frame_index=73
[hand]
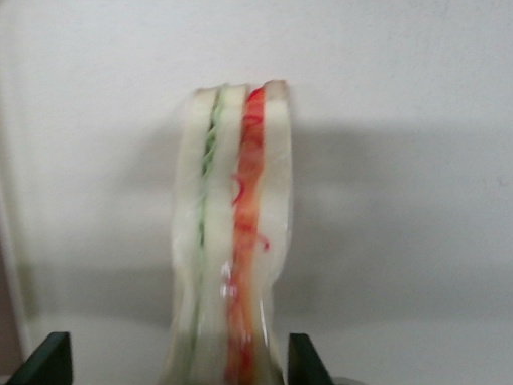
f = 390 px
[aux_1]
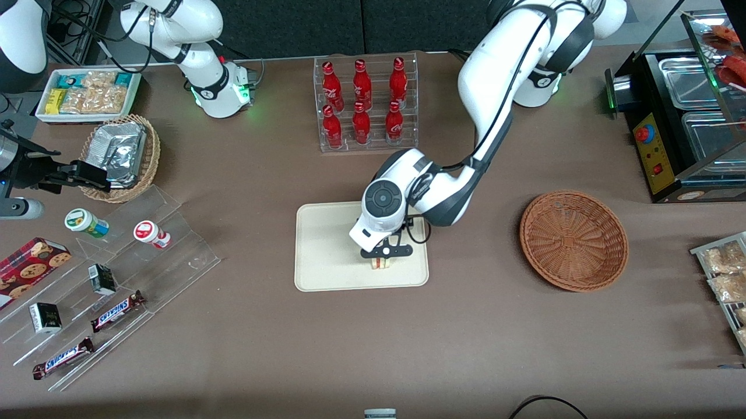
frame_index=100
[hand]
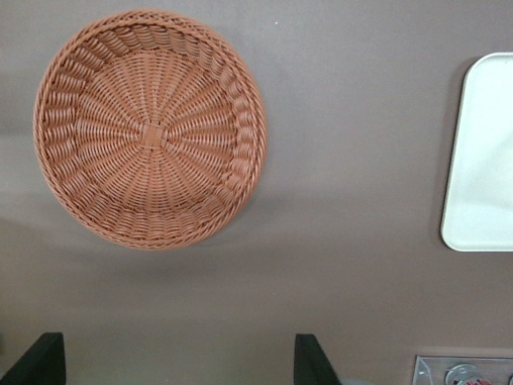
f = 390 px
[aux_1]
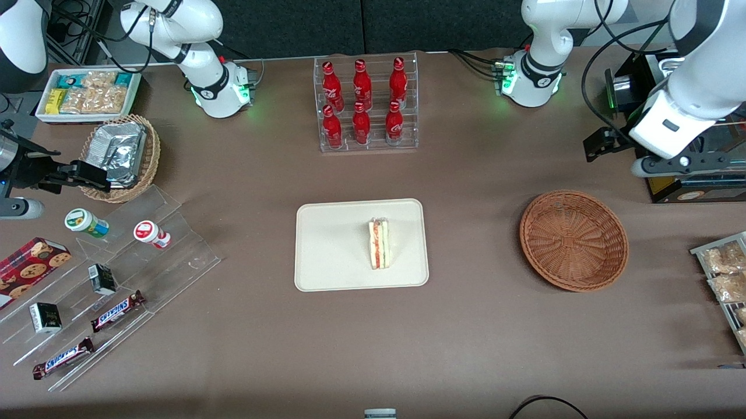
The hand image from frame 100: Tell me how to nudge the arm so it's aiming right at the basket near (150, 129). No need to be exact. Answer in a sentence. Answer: The lateral and vertical move bringing the gripper in line with the basket near (150, 129) is 68 mm to the left and 104 mm up.
